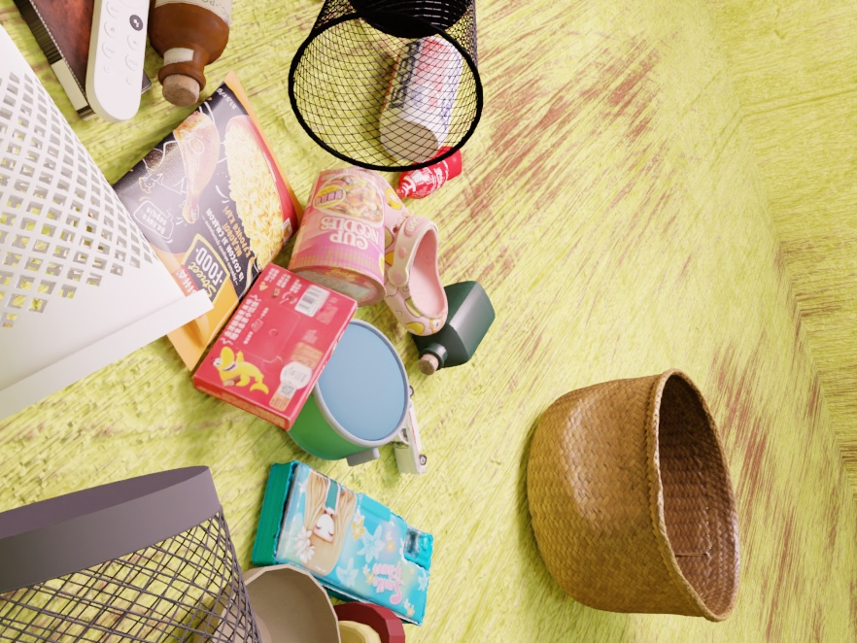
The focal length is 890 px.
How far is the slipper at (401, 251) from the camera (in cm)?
92.5
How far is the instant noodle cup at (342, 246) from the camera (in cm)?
83.7
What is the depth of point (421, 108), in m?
0.980
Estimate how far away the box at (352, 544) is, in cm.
82.5
